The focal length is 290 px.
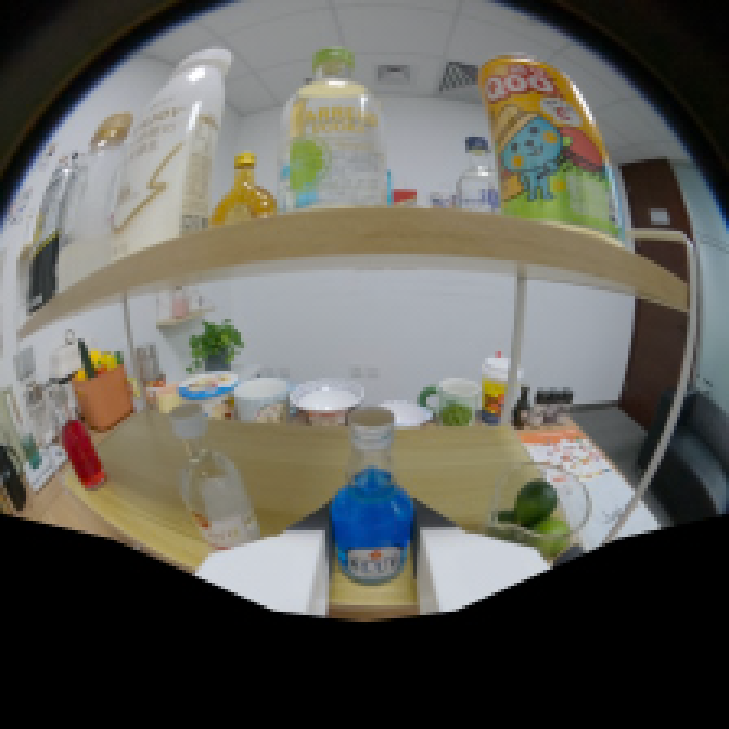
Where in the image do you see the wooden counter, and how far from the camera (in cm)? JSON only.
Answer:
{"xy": [294, 463], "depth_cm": 23.5}

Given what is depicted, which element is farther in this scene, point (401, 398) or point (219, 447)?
point (401, 398)

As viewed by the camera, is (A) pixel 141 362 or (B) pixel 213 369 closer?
(A) pixel 141 362

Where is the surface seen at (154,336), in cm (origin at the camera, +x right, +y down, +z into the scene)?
(-104.7, -14.8, 112.7)

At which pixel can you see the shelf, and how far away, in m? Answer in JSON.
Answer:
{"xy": [392, 242], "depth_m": 0.059}

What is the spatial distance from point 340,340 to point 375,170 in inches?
75.74

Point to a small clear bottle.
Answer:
(219, 493)

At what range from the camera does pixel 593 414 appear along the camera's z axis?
6.335 feet

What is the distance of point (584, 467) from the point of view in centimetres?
39.6

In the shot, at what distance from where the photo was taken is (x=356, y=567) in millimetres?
119

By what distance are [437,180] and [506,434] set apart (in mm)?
1900

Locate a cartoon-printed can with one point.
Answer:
(545,144)

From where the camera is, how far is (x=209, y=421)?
0.987 feet

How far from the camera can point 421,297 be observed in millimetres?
1848

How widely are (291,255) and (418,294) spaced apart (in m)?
1.876

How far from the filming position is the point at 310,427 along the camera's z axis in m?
0.294

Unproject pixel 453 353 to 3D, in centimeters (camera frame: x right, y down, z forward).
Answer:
(63.4, -9.5, 195.4)

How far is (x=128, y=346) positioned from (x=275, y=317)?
1735mm

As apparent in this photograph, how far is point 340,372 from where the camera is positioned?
6.779ft

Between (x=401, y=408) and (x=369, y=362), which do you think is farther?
(x=369, y=362)

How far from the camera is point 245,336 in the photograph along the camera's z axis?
6.615 ft

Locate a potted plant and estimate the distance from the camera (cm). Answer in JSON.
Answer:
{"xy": [213, 346], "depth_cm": 126.1}

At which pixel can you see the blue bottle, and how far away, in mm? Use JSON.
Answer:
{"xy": [372, 525], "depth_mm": 111}
